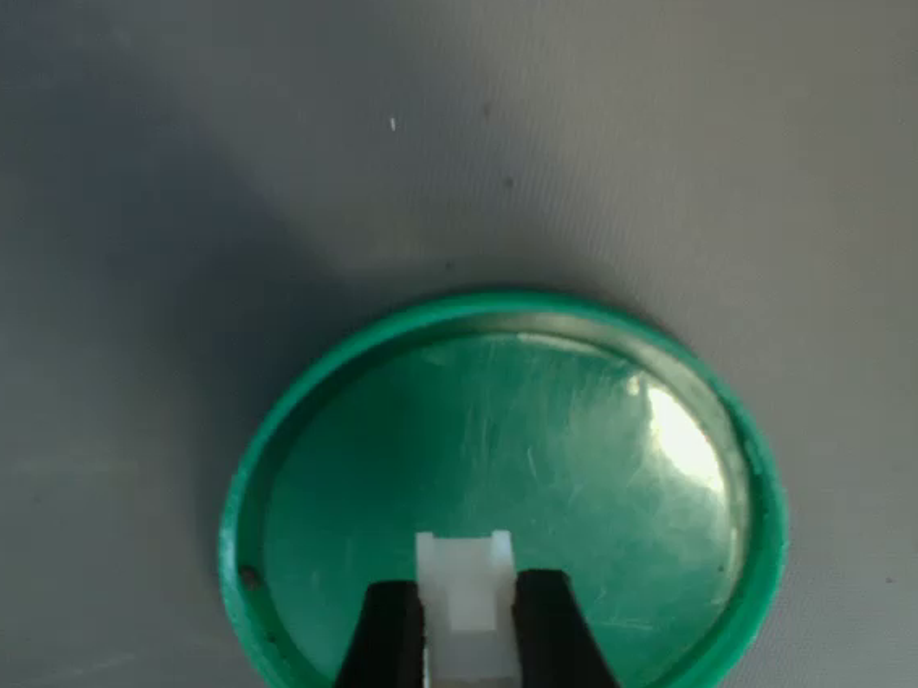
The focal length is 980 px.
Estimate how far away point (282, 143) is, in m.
0.133
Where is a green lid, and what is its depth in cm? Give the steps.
Location: (580, 465)
Edge pixels: (225, 499), (786, 520)
Span in pixels = √((786 - 225)² + (520 - 499)²) = 561 px
Real span ≈ 8.8 cm
Distance = focal length · real span / span in pixels = 980 · 8.8 / 561 = 15.4 cm
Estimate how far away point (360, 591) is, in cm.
16.1
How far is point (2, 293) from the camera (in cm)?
14.0
